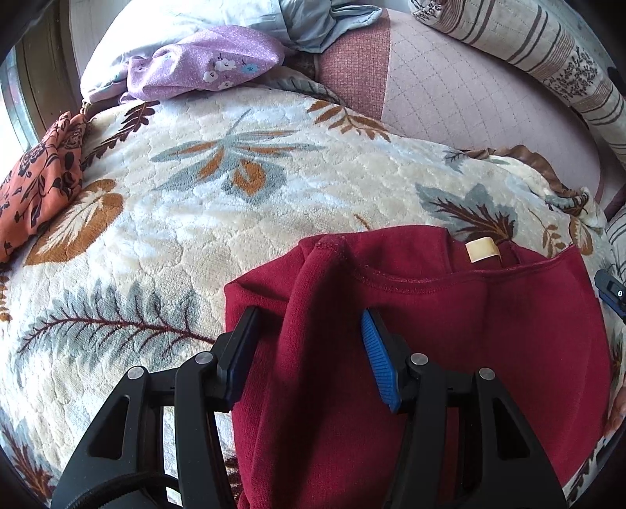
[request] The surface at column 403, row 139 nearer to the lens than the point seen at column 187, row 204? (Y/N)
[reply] N
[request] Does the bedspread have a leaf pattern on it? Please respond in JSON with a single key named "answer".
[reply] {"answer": "yes"}
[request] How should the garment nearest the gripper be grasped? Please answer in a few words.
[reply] Gently pinch a fold of the fabric.
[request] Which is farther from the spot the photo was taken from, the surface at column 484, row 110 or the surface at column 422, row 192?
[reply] the surface at column 484, row 110
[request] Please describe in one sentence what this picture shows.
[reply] A black gripper is positioned over a dark red garment lying on a cream, leaf-patterned quilted cover, with other fabrics and a patterned cushion or roll of cloth in the background.
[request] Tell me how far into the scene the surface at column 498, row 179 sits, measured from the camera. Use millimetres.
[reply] 250 millimetres
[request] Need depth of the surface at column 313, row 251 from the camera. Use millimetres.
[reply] 128 millimetres
